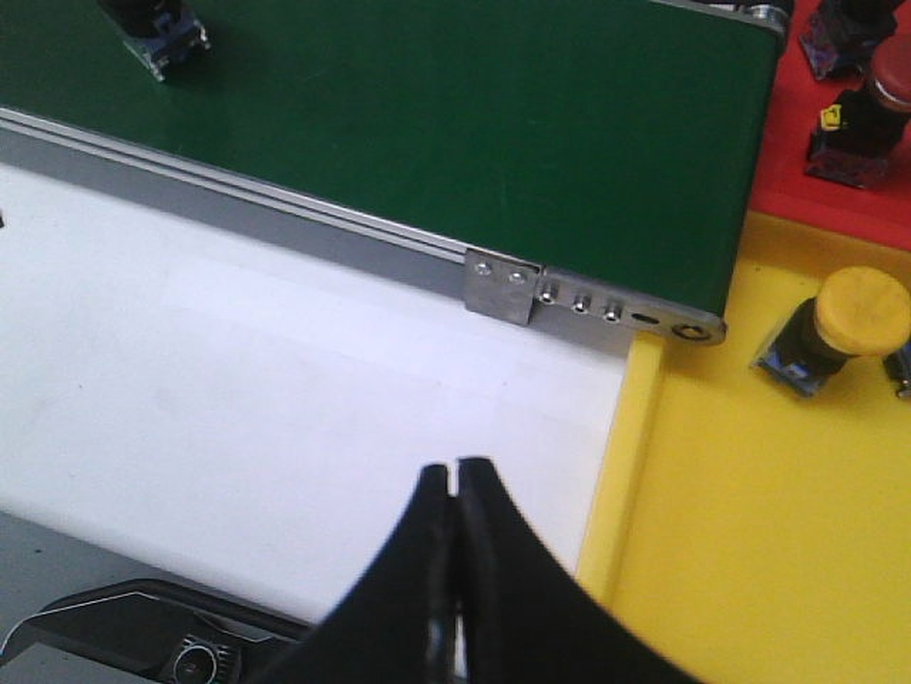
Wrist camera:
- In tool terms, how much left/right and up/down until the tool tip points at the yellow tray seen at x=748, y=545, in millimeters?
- Right by 131 millimetres and down by 136 millimetres
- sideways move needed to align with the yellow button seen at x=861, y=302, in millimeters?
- Right by 160 millimetres
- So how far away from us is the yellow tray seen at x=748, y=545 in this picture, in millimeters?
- Approx. 323 millimetres
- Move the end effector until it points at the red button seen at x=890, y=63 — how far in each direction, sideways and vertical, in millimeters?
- Right by 194 millimetres and up by 70 millimetres
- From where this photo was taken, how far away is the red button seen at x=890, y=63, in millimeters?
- Approx. 320 millimetres
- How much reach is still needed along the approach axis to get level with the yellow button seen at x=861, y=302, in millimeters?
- Approx. 171 millimetres
